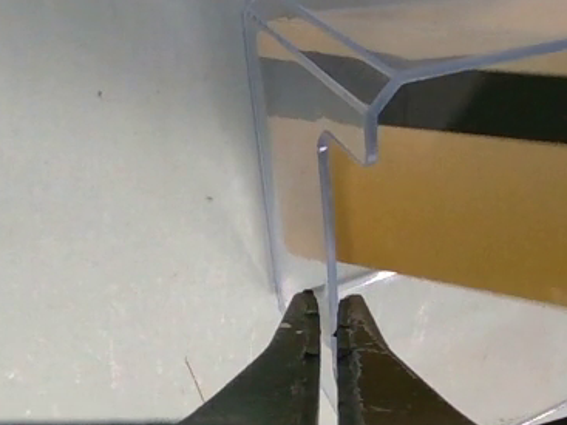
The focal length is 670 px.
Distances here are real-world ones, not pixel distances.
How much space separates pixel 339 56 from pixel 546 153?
0.05m

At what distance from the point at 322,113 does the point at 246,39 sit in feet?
0.07

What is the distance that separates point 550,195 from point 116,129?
3.52 inches

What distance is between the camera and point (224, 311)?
0.18m

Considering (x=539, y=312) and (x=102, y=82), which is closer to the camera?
(x=102, y=82)

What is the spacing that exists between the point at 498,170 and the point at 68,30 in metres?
0.09

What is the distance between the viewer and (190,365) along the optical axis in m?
0.19

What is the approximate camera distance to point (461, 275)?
133 millimetres

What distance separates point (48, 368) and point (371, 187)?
94mm

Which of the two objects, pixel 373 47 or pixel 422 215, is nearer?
pixel 422 215

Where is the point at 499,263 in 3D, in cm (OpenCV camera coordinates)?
(4.3, 1.0, 12.8)

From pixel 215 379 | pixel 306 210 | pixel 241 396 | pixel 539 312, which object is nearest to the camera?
pixel 241 396

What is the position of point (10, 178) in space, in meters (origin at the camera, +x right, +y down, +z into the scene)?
(-0.056, -0.007, 0.142)

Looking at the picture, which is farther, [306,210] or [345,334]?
[306,210]

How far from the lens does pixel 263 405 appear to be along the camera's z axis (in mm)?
85

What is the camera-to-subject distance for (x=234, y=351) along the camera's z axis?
0.621ft

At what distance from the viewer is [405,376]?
0.10 meters

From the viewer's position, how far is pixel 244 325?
18.6 centimetres

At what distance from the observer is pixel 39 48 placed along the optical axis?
0.13 metres

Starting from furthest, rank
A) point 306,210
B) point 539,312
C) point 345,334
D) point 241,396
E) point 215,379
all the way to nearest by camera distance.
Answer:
point 539,312 > point 215,379 > point 306,210 > point 345,334 > point 241,396

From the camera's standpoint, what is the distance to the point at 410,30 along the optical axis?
0.16 meters

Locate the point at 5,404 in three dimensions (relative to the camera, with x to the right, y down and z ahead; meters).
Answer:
(-0.068, 0.048, 0.170)

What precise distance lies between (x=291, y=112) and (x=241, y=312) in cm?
6.1
